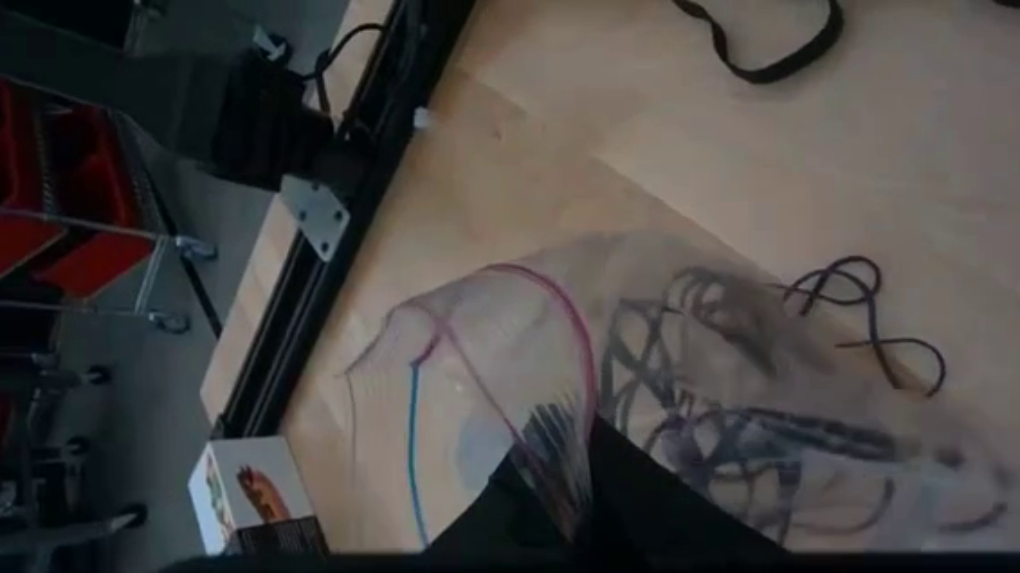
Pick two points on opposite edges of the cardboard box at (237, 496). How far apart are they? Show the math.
Physical size ≈ 10.2 cm
Edges: (191, 496), (307, 496)
Size in pixels = 307 − 191 = 116 px
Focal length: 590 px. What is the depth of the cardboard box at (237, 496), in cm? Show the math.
Distance from the camera = focal length × physical size ÷ size in pixels = 590 × 10.2 ÷ 116 = 51.9 cm
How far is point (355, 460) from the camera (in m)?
0.483
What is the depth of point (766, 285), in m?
0.271
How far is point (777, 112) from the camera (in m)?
0.273
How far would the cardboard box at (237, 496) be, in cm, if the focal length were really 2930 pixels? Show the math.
Distance from the camera = focal length × physical size ÷ size in pixels = 2930 × 10.2 ÷ 116 = 257.6 cm
